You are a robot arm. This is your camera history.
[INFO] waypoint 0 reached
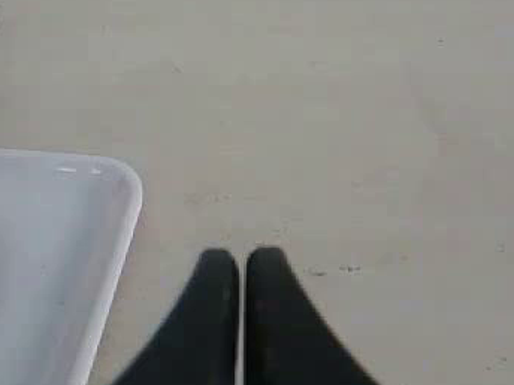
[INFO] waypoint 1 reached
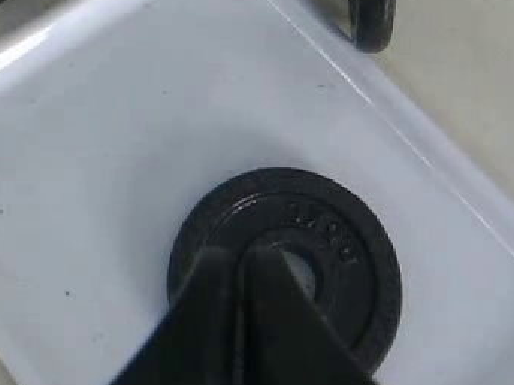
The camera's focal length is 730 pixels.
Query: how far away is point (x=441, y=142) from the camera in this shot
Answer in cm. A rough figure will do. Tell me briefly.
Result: 33 centimeters, roughly.
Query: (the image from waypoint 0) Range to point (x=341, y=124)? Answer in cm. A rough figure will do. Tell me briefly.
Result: Looks like 43 centimeters.
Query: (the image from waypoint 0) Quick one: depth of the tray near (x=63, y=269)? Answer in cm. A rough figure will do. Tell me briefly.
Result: That's 34 centimeters.
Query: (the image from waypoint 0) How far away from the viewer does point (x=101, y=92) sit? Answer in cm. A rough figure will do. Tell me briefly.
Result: I'd say 45 centimeters.
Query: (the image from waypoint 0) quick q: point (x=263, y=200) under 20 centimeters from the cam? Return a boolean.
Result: false
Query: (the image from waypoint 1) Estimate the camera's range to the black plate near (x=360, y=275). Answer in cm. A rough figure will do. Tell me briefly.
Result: I'd say 30 centimeters.
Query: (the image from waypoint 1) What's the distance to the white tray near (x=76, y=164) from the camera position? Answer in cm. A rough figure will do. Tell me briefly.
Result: Looks like 31 centimeters.
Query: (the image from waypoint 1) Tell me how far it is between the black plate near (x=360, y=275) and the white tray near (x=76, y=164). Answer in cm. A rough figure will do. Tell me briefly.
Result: About 12 centimeters.
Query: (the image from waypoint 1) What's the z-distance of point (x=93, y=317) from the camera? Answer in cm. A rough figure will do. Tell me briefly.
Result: The depth is 29 centimeters.
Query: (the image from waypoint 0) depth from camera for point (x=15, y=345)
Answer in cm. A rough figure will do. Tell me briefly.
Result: Point (x=15, y=345) sits about 31 centimeters away.
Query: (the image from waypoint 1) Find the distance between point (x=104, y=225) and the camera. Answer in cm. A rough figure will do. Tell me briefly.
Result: 30 centimeters from the camera.
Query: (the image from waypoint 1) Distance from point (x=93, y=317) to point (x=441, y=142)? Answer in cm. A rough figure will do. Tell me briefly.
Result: Estimated: 16 centimeters.
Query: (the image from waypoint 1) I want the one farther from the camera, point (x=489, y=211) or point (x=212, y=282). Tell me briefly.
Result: That would be point (x=489, y=211).
